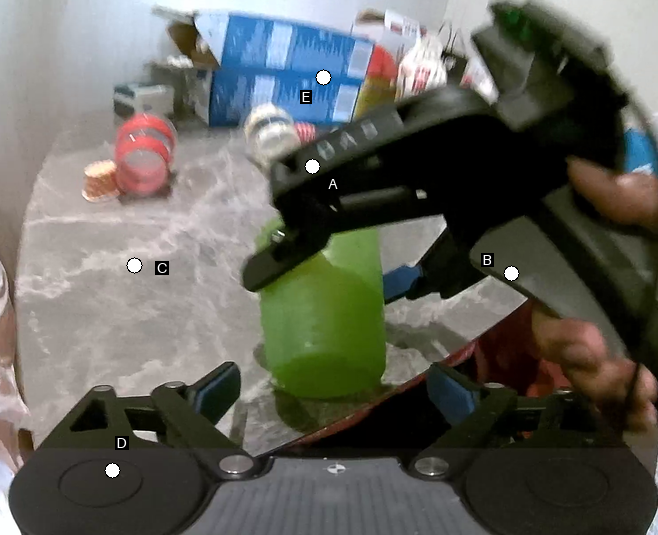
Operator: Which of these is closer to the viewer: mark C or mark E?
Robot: mark C
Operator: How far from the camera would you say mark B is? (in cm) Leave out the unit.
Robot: 9.4
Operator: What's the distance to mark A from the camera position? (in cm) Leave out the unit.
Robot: 10.4
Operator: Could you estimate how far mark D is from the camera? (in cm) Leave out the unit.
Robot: 4.6
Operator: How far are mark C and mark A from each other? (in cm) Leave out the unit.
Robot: 18.3
